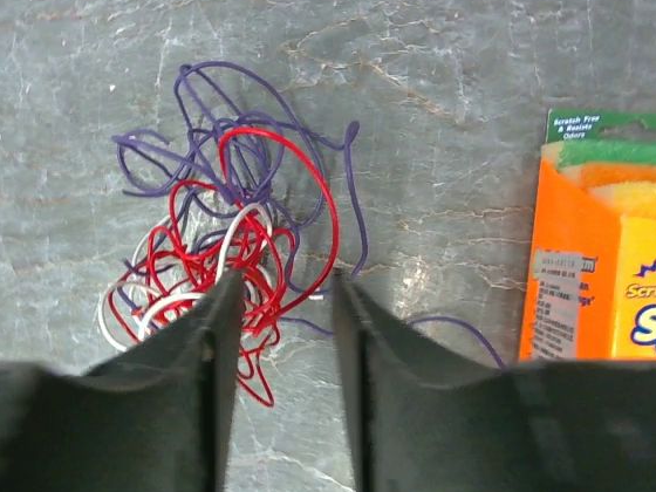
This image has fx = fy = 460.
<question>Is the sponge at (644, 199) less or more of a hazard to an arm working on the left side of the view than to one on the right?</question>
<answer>less</answer>
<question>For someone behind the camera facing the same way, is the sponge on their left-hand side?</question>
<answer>no</answer>
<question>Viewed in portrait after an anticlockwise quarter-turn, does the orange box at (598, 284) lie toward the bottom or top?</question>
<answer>top</answer>
